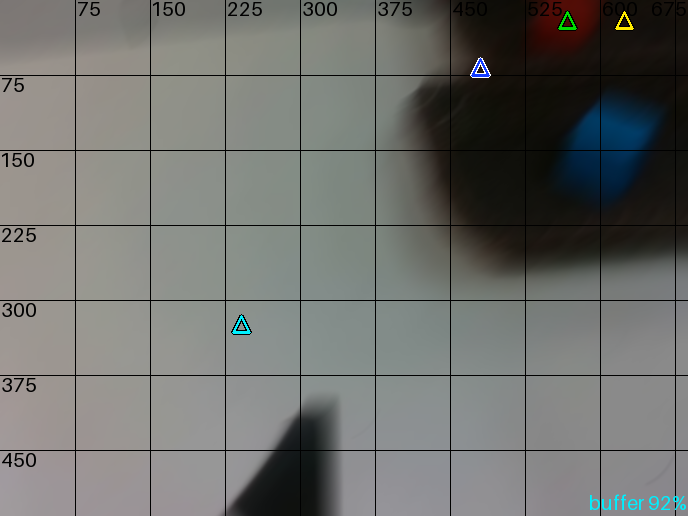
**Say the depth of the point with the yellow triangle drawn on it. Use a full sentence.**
The scene depth at the point with the yellow triangle drawn on it is 69.4 centimetres.

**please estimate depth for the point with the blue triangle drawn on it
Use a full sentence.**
The point with the blue triangle drawn on it sits 57.1 centimetres from the camera.

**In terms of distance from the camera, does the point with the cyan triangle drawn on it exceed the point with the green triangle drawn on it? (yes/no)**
no

